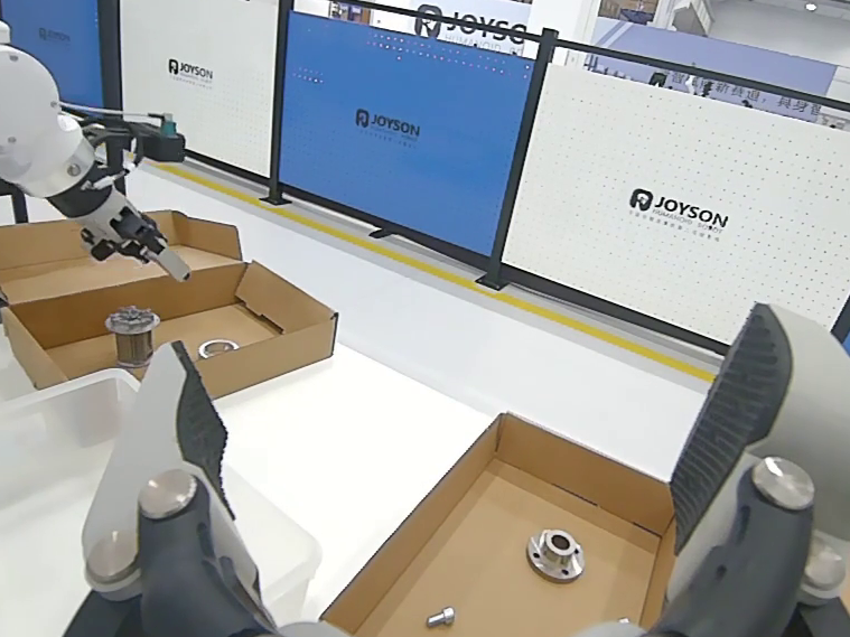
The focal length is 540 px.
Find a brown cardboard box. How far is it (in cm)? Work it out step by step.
Location: (59, 300)
Opposite edges: (2, 295), (334, 312)
Size in the image = sqrt((334 - 2)**2 + (312 - 295)**2) = 332 px
Actual size ~ 41.6 cm
Distance from the camera = focal length * actual size / size in the image = 540 * 41.6 / 332 = 67.7 cm
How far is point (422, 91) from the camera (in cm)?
167.4
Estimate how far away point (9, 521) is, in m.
0.425
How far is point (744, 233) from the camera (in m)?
1.386
